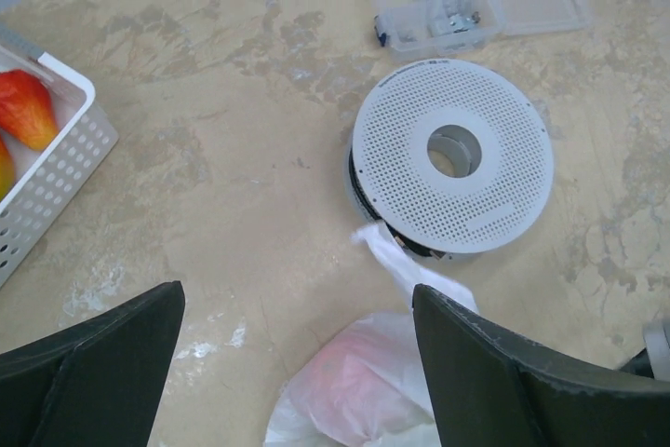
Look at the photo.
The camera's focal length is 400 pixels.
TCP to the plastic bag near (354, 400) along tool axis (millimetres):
20
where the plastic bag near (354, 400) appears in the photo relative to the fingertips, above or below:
below
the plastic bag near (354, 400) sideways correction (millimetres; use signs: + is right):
+35
